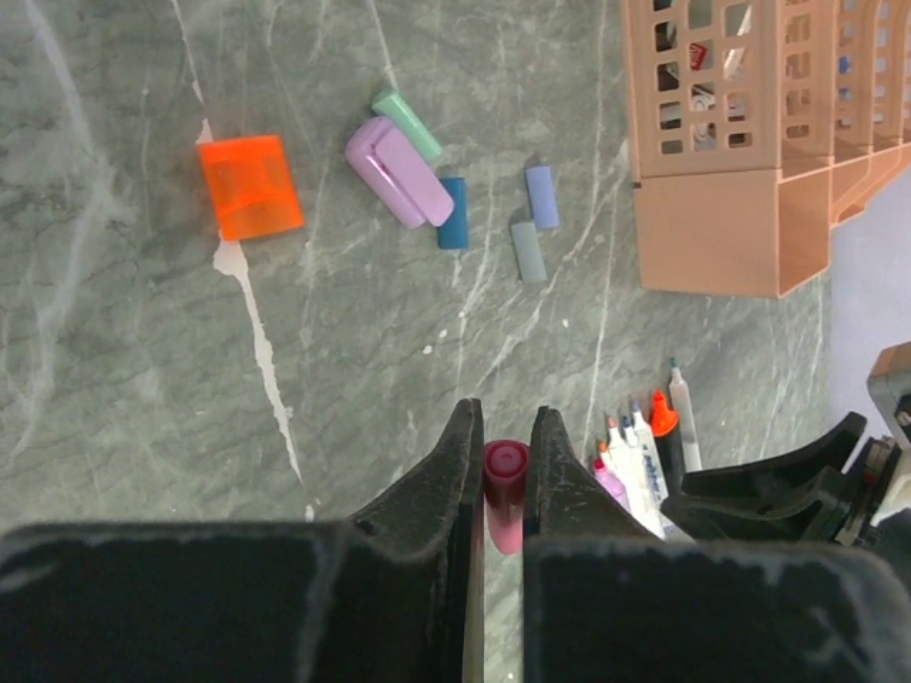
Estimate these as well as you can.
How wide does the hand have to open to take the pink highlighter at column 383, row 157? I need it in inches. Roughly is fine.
1 in
